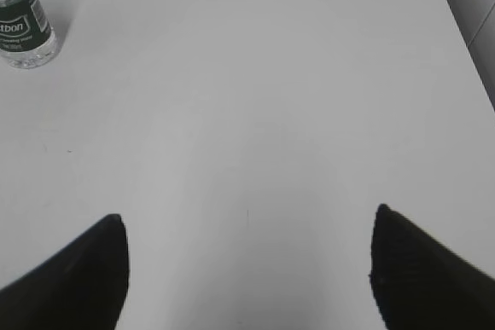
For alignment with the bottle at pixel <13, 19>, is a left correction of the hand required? yes
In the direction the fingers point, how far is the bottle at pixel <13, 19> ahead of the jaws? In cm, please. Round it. 31cm
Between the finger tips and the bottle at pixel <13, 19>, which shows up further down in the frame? the finger tips
